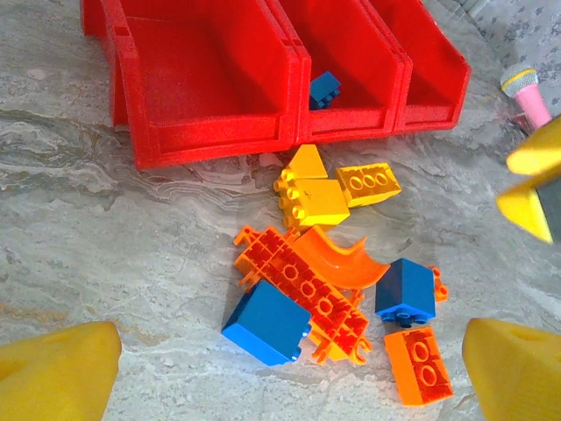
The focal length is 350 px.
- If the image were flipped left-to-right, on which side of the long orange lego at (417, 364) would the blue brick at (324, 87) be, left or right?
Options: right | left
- right
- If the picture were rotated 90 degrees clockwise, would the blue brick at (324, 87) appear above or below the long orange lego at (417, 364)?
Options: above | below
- above
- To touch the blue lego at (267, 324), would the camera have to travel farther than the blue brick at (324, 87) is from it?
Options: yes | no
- no
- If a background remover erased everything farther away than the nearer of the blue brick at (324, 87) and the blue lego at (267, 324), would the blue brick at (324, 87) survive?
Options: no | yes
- no
